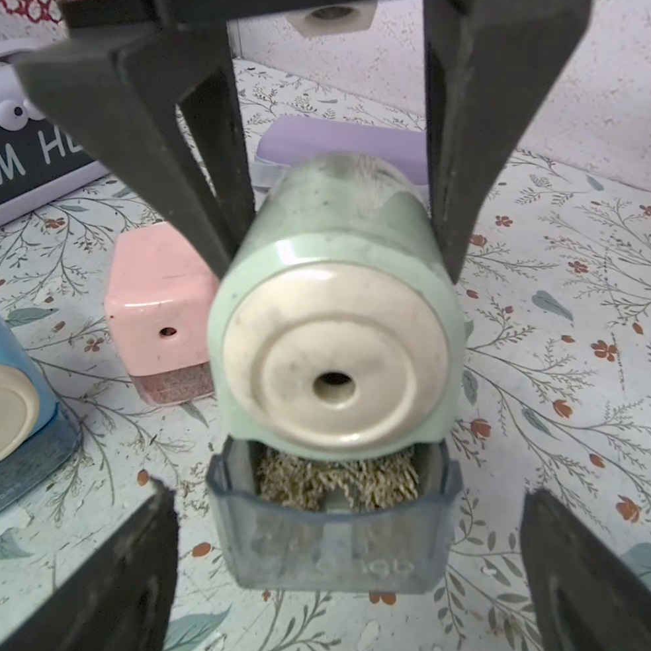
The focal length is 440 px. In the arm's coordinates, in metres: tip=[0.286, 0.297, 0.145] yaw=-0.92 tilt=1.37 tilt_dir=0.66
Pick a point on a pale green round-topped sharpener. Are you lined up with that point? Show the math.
Pale green round-topped sharpener: at (333, 317)
Where the gripper would land if lowered vertically: below the image
Error right in the image ≈ -0.004 m
Error up in the image ≈ 0.017 m
Image right, in the arm's axes = (cos(yaw), sin(yaw)) = (cos(-0.92), sin(-0.92)) = (0.606, -0.796)
Image up, in the arm's axes = (-sin(yaw), cos(yaw)) = (0.796, 0.606)
Move = error right × image right + error up × image up = -0.004 × (0.606, -0.796) + 0.017 × (0.796, 0.606) = (0.011, 0.013) m
New position = tip + move = (0.286, 0.297) + (0.011, 0.013) = (0.297, 0.310) m
Distance to move = √(0.011² + 0.013²) = 0.017 m
Lined up (within 0.02 m)? 0.017 < 0.02, so yes
